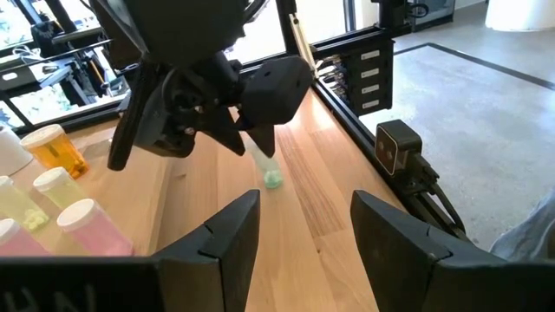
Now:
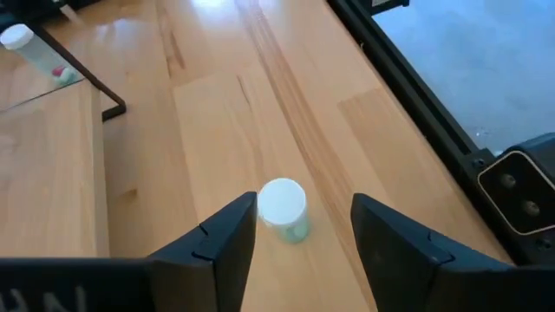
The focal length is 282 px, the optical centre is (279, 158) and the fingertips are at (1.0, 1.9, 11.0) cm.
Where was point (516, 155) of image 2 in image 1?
[379, 129]
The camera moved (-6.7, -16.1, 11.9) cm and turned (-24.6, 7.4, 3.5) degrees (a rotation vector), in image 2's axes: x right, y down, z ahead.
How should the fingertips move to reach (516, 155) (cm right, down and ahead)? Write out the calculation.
Match in image 1: (379, 129)
Lens distortion: small
With the camera's turn undone = (379, 129) rotated by (24.6, -7.4, -3.5) degrees = (345, -10)
Parallax in x = 345 − 516 = -171 px
Pixels from centre = 345 − 279 = 66 px
Depth = (focal length × move right − pixels from centre × move ahead) / parallax = (282 × (-6.7) − 66 × 11.9) / (-171) = (-1889.4 − 785.4) / (-171) = -2674.8 / (-171) = 15.6 cm
Right of the camera ≈ 13.3 cm
Down from the camera ≈ -0.2 cm
From the fingertips = (right, down, depth) − fingertips = (13.3, -0.2, 15.6) − (1.0, 1.9, 11.0) = (12.3, -2.1, 4.6) cm
Between the fingers? no
